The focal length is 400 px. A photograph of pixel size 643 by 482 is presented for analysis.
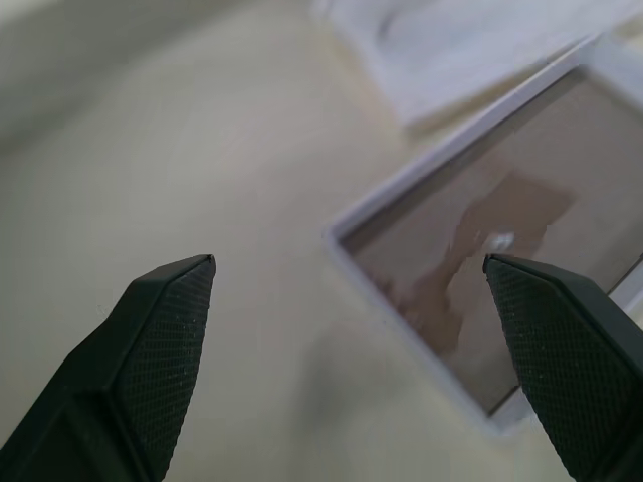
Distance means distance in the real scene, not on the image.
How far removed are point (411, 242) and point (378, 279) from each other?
2.3 centimetres

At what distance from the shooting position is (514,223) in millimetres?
176

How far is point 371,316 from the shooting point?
6.17 inches

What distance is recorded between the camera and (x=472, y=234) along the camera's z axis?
6.79 inches

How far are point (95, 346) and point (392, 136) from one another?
166mm

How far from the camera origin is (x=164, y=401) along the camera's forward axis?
0.224 feet

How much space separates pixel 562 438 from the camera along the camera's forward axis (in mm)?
70

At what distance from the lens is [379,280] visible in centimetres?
16.4

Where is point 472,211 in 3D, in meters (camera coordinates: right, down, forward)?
(0.070, -0.013, 0.177)

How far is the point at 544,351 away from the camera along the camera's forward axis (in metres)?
0.08

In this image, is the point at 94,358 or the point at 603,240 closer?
the point at 94,358

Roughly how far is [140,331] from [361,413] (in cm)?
9.7

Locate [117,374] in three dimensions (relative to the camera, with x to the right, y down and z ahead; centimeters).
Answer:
(-2.8, 1.9, 5.6)

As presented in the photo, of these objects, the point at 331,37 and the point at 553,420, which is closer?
the point at 553,420

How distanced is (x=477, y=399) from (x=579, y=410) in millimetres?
77

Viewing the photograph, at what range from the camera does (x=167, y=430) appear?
69 mm

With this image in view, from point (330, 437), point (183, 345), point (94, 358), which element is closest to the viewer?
point (94, 358)

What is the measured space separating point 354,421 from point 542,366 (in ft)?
0.25

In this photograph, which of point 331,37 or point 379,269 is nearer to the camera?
point 379,269

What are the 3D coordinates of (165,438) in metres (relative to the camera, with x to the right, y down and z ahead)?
(-0.026, 0.034, 0.068)

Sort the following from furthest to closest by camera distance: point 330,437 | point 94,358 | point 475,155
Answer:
1. point 475,155
2. point 330,437
3. point 94,358

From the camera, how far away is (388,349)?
0.492ft

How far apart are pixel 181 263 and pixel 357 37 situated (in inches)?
7.45
